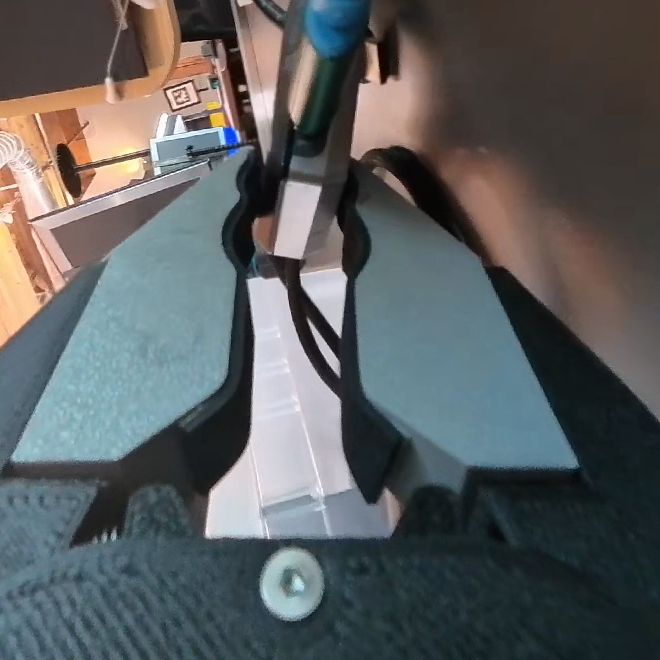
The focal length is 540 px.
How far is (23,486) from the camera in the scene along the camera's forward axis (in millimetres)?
65

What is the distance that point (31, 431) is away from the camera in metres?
0.070

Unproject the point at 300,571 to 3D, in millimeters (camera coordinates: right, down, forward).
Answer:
(-3, 22, 59)

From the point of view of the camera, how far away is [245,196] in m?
0.108

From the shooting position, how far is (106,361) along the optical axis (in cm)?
7.8

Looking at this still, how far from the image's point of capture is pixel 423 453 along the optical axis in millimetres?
72

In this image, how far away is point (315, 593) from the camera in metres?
0.058

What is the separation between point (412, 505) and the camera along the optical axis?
0.066m

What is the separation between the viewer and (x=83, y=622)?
0.053m

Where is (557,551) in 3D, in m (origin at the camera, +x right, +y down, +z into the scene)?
(0.023, 0.021, 0.064)

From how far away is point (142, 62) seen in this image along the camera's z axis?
1.124ft
